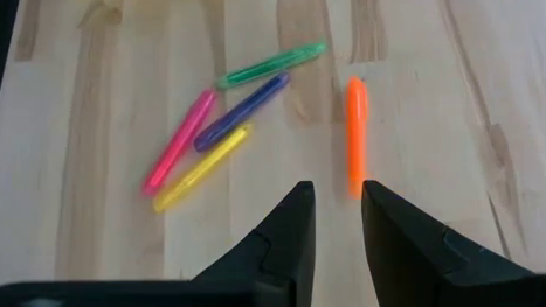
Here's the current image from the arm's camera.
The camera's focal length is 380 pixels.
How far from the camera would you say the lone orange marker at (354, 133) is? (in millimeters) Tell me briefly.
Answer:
From the lens, the lone orange marker at (354, 133) is about 268 millimeters away.
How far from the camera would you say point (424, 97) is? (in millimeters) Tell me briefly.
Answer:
From the lens, point (424, 97) is about 274 millimeters away.
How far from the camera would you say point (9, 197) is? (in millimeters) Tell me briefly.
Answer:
From the lens, point (9, 197) is about 296 millimeters away.
